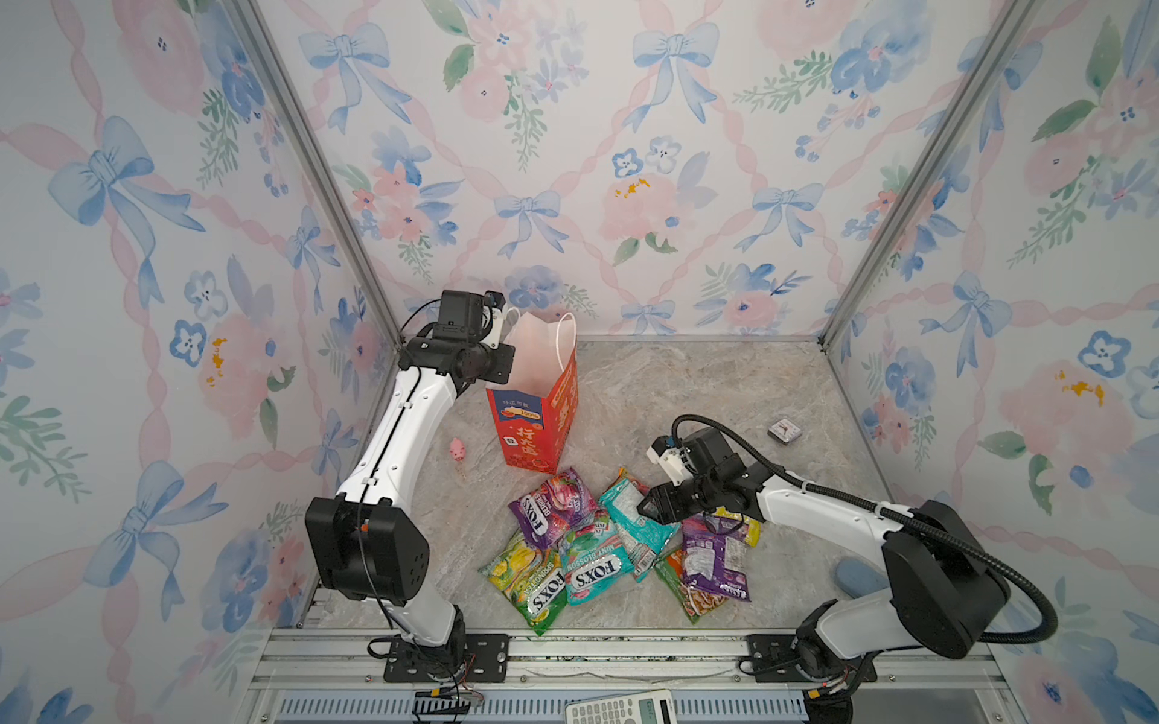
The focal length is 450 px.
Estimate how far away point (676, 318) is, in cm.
123.1
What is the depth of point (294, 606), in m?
0.845
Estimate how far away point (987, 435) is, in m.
0.776
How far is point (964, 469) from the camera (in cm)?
82.3
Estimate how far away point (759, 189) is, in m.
0.950
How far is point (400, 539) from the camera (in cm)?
43.9
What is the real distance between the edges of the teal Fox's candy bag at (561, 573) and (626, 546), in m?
0.128
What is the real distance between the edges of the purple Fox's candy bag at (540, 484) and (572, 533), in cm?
11.4
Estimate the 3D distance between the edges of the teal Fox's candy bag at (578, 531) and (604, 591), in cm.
11.2
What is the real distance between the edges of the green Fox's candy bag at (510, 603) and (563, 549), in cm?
13.0
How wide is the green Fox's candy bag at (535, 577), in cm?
15.5
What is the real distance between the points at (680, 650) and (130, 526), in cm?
79.0
